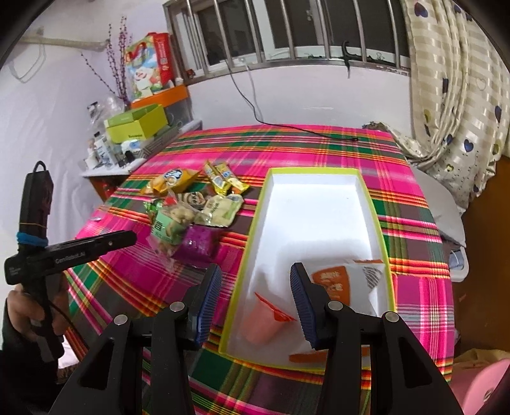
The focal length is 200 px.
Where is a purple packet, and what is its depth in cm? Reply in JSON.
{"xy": [197, 248], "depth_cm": 23.3}
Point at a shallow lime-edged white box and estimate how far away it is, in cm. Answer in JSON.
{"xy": [316, 216], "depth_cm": 26.9}
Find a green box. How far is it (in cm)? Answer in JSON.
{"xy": [135, 114], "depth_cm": 56.4}
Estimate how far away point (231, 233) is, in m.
0.28
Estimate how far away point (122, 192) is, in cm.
46.0
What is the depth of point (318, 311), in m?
0.07
